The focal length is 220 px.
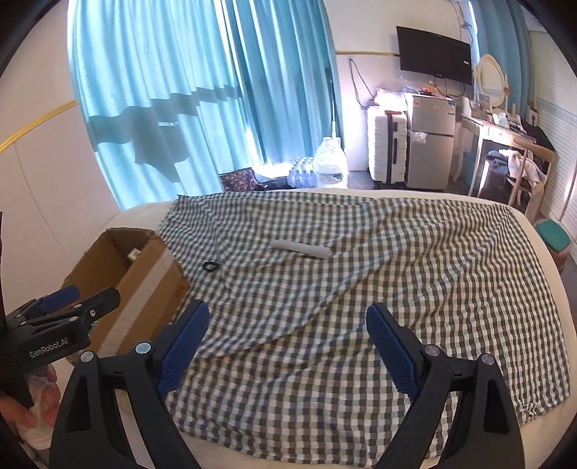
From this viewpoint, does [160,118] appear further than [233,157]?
No

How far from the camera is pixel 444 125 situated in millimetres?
1216

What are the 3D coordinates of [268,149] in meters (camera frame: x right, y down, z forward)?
(-0.211, -0.964, 2.191)

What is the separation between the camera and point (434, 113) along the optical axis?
1.182m

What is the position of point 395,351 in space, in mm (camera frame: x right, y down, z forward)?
(45, 46, 78)

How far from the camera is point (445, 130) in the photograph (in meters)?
1.236

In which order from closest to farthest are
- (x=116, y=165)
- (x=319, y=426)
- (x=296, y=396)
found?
(x=319, y=426)
(x=296, y=396)
(x=116, y=165)

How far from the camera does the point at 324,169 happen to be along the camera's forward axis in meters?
1.600

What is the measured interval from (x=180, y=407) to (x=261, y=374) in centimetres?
14.7

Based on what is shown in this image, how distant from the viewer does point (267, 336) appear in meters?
0.323

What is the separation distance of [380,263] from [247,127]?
2.077 metres

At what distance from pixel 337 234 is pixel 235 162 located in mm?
1730

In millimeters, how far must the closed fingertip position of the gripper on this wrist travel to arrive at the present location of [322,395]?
213

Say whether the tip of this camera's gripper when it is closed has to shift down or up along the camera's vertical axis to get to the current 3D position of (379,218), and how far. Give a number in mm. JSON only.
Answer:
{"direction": "up", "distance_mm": 86}

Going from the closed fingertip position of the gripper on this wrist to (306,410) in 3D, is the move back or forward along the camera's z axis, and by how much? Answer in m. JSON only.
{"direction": "forward", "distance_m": 0.099}

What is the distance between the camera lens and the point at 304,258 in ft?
1.423

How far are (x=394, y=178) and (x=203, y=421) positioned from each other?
188.1cm

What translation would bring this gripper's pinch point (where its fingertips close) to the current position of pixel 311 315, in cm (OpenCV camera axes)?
(3.3, 7.9, 20.5)

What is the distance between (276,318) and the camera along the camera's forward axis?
346 millimetres

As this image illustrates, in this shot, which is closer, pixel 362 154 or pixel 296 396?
pixel 296 396

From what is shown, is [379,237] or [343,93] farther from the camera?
[343,93]

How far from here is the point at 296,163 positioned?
185.3 cm

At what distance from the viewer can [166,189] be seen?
108.2cm

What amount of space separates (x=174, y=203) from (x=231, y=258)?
380mm

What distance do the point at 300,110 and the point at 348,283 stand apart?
201.0cm

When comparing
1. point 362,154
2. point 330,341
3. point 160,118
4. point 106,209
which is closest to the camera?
point 330,341

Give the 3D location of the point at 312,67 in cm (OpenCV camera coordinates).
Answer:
(21.4, -156.6, 153.7)
